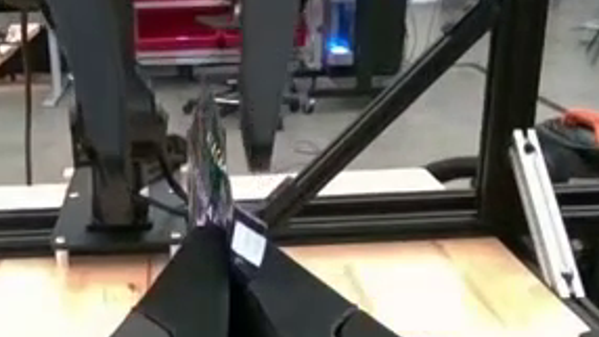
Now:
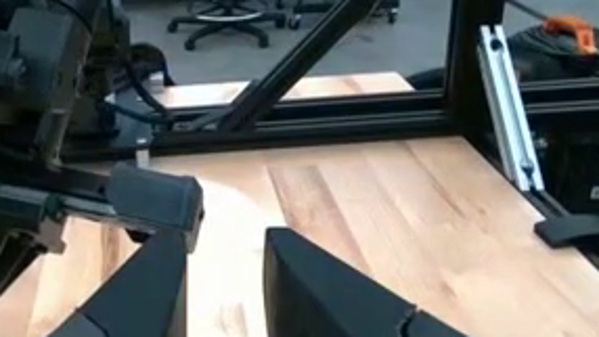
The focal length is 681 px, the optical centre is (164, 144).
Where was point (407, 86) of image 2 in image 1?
[437, 184]
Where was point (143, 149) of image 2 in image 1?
[176, 244]
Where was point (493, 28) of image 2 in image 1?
[525, 132]
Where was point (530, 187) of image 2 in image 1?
[571, 294]
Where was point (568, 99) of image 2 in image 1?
out of view
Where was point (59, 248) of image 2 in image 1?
out of view
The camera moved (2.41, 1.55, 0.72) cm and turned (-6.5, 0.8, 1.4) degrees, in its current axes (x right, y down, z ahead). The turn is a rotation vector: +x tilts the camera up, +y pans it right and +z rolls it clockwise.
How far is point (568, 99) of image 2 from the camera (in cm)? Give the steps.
Same point in image 1: out of view, so can't triangulate
Estimated depth ≈ 66.5 cm
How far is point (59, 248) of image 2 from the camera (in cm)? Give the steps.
Same point in image 1: out of view, so can't triangulate
Estimated depth ≈ 27.1 cm
